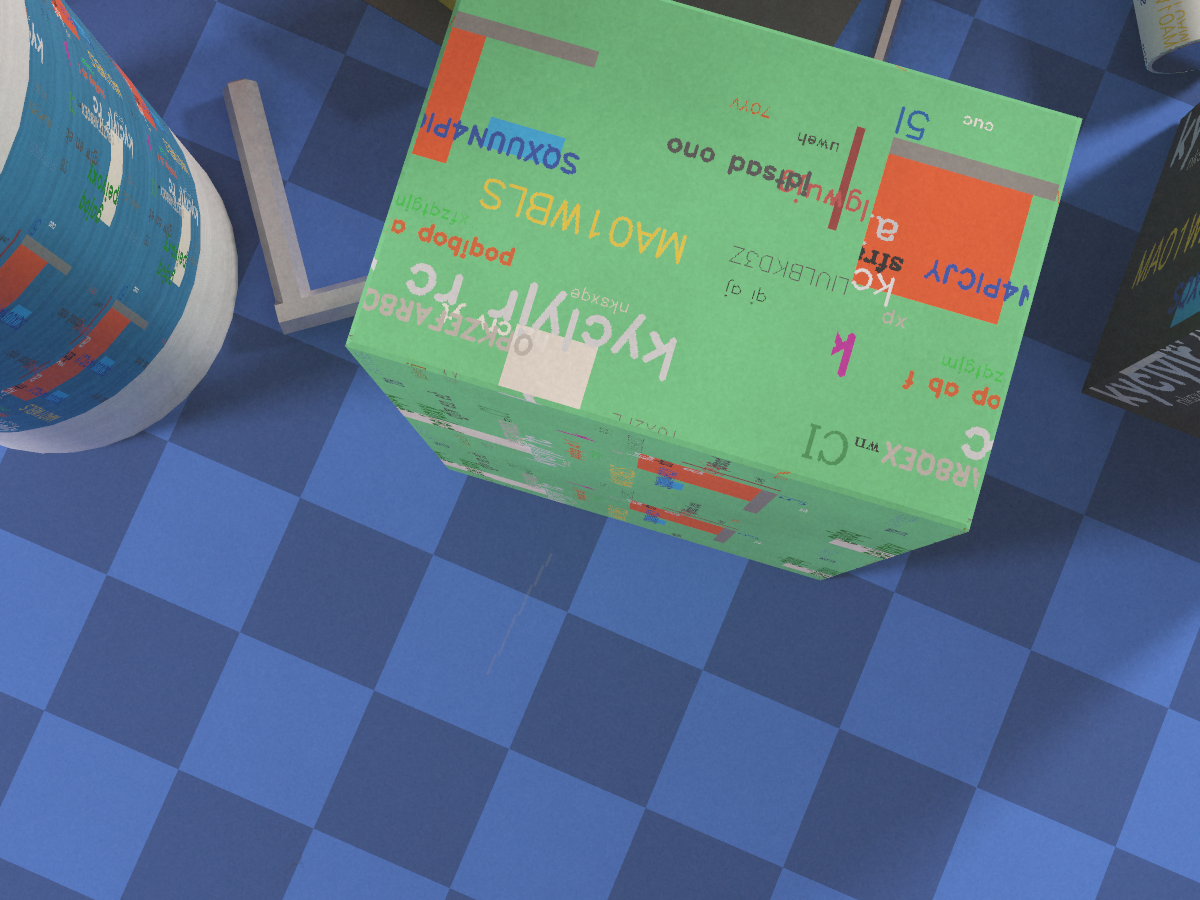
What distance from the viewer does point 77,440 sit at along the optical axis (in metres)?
0.403

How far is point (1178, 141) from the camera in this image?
41.9 cm

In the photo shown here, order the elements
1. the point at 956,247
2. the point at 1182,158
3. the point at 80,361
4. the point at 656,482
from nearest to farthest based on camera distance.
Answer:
the point at 956,247, the point at 656,482, the point at 80,361, the point at 1182,158

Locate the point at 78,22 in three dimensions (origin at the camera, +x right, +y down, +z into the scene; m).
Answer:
(-0.096, -0.079, 0.315)

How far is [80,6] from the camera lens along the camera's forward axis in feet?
1.414

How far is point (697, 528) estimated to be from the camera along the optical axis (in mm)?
373

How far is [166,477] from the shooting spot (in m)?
0.417

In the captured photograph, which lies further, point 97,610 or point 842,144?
point 97,610

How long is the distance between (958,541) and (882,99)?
7.25 inches

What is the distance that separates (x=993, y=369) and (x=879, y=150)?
0.036 m

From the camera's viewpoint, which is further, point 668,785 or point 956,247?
point 668,785

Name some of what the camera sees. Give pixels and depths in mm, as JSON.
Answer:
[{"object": "hex key", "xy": [279, 221], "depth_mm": 417}]

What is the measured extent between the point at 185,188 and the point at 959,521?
20.2 cm

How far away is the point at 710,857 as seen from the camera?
406 millimetres

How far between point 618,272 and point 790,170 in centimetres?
2.9

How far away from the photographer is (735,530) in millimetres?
351

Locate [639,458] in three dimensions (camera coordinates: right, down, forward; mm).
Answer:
(6, 1, 277)

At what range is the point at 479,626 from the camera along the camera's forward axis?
413mm
